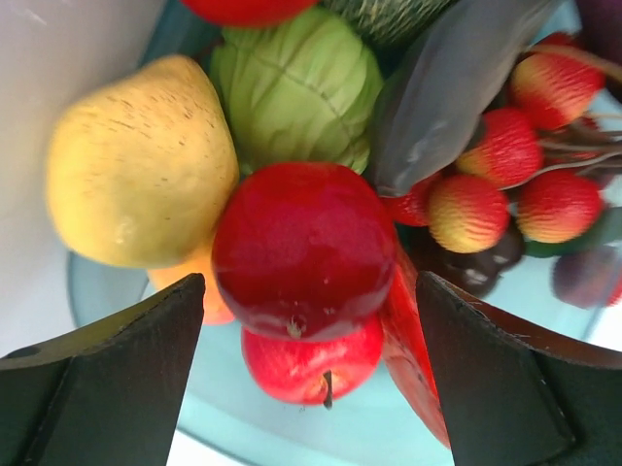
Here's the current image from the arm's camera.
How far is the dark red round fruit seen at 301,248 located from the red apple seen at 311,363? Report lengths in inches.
That's roughly 3.4 in.
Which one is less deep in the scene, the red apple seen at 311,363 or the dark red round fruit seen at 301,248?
Should be the dark red round fruit.
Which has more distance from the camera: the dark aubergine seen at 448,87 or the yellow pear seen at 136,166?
The dark aubergine, I'd say.
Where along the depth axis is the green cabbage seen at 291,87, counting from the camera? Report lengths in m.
Looks like 0.159 m.
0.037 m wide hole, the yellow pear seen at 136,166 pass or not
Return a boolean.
false
